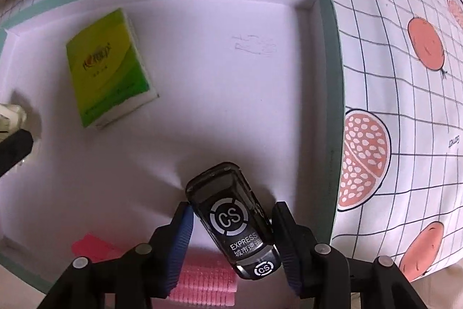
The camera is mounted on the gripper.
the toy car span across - 3.0 centimetres
